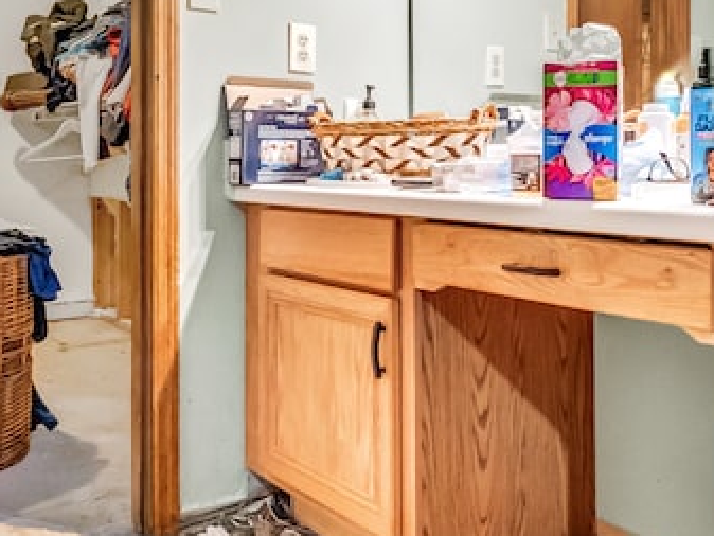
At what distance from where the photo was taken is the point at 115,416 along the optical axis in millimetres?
2603

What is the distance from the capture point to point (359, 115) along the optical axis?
6.41 ft

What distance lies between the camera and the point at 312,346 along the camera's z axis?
1607 millimetres

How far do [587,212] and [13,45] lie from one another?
11.5 ft

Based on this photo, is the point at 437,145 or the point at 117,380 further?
the point at 117,380

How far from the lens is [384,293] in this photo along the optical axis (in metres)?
1.43

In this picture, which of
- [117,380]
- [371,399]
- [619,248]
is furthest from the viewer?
[117,380]

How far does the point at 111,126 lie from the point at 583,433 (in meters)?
1.66

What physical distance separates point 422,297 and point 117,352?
7.54 ft

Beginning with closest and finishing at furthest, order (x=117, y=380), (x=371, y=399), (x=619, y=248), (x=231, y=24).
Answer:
(x=619, y=248) < (x=371, y=399) < (x=231, y=24) < (x=117, y=380)

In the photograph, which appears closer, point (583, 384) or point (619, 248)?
point (619, 248)

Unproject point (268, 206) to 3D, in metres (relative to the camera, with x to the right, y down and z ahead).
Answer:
(-0.20, -0.14, 1.73)

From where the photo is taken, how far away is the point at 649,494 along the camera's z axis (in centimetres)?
163

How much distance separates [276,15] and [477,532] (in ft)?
3.98

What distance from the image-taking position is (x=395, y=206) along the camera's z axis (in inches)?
53.1

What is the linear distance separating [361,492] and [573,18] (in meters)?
1.11

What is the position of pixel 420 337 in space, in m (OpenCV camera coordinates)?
(0.11, 0.12, 1.39)

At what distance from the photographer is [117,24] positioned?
262cm

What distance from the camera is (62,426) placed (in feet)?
8.18

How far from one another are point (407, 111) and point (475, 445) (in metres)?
0.97

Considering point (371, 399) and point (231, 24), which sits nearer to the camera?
point (371, 399)

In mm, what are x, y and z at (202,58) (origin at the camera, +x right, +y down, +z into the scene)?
(-351, -475, 1713)

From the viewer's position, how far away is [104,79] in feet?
8.06
